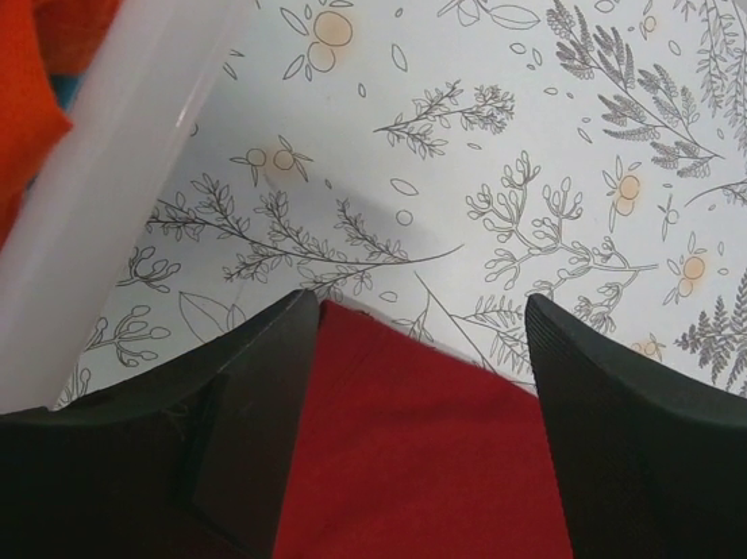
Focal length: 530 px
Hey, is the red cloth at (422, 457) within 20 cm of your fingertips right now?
Yes
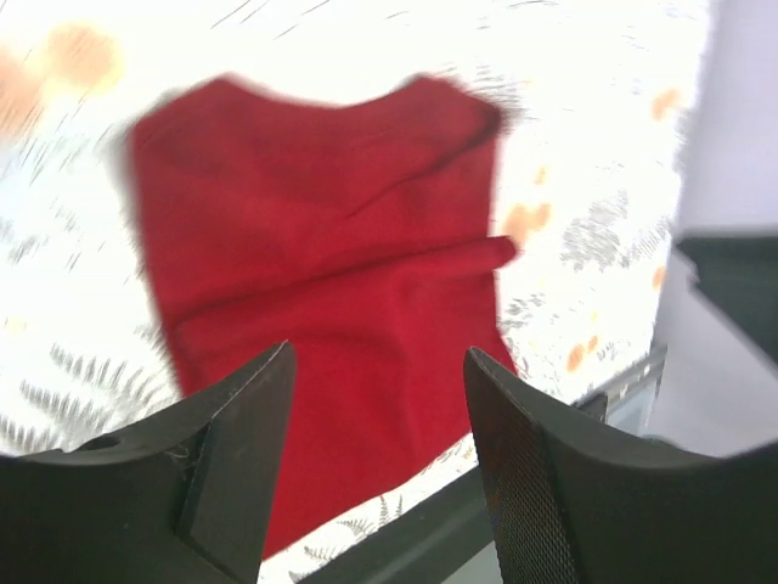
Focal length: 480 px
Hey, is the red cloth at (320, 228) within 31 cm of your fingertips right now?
Yes
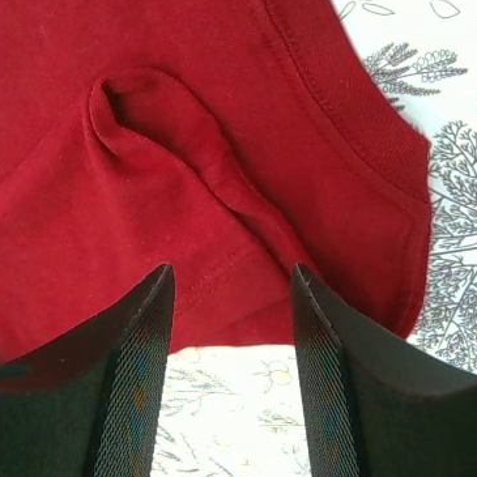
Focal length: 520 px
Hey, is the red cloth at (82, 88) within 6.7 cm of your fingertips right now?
No
